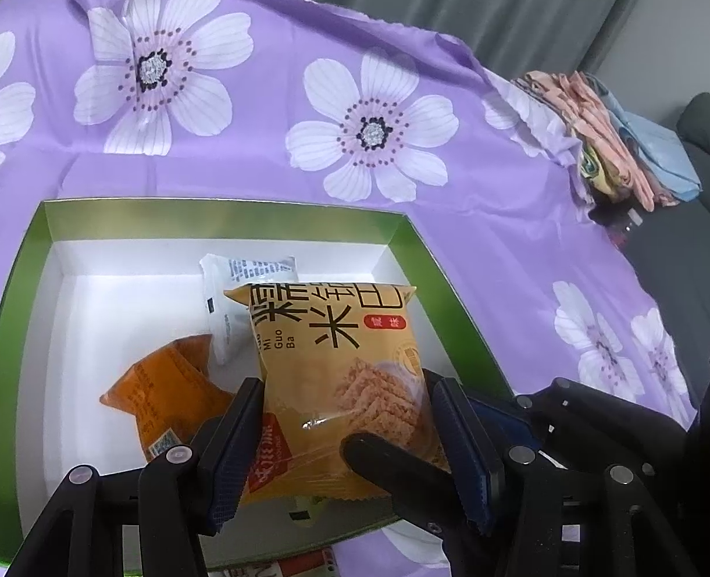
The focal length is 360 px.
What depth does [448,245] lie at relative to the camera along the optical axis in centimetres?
40.0

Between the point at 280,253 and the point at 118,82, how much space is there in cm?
29.1

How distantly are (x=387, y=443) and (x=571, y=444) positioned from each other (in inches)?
3.05

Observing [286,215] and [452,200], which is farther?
[452,200]

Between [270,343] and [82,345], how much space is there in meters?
0.16

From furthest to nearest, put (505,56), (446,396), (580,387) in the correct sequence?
(505,56) → (580,387) → (446,396)

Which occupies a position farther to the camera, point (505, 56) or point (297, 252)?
point (505, 56)

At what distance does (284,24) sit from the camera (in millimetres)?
345

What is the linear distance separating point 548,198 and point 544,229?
0.06 m

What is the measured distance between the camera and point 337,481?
0.10 metres

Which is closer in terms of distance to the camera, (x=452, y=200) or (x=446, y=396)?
(x=446, y=396)

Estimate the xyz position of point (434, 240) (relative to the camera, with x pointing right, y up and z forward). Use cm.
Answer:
(8.9, 5.4, 39.4)

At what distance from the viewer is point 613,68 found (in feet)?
3.04

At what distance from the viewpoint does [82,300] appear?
197mm

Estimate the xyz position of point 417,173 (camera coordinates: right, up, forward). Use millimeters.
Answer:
(88, 162, 479)

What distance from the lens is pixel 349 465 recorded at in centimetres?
10.2

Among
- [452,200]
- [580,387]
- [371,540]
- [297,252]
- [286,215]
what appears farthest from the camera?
[452,200]

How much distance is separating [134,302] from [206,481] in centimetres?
19.4

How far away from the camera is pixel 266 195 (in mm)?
358

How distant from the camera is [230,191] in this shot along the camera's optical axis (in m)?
0.34

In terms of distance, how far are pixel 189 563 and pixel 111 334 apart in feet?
0.66

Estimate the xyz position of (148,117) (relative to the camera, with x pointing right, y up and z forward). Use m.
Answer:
(-0.242, 0.202, 0.336)

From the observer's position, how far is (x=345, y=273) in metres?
0.31
